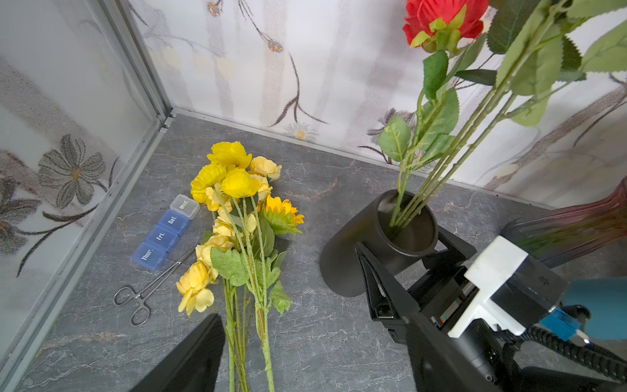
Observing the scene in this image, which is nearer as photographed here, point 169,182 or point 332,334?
point 332,334

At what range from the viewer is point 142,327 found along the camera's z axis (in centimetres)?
32.1

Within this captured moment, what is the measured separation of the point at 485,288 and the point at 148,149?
1.792 ft

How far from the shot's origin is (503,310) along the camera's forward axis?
0.513ft

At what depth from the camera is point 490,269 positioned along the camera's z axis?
154mm

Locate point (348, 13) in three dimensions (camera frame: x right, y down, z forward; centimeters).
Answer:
(5.1, -24.7, 33.3)

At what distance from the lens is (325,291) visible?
38.9cm

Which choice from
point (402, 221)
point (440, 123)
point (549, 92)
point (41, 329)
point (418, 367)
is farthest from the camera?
point (41, 329)

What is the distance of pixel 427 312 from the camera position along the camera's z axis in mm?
195

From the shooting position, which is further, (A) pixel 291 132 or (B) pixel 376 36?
(A) pixel 291 132

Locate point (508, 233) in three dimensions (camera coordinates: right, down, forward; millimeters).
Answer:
(410, 74, 488)

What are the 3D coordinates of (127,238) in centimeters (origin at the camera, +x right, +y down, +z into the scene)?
(-29.7, 6.3, 36.7)

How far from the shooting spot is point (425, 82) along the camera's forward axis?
0.194 m

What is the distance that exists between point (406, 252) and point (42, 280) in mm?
478

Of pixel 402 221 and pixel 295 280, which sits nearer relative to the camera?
pixel 402 221

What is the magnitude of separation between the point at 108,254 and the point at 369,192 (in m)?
0.466

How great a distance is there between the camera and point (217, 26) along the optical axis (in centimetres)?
37.1

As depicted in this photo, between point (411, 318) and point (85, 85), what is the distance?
1.680ft

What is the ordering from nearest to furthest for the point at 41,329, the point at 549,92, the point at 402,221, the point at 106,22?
the point at 549,92, the point at 402,221, the point at 41,329, the point at 106,22

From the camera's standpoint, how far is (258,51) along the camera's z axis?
1.291 feet

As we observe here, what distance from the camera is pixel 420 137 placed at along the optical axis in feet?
0.681

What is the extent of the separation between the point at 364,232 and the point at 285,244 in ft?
0.651

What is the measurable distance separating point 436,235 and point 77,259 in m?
0.487
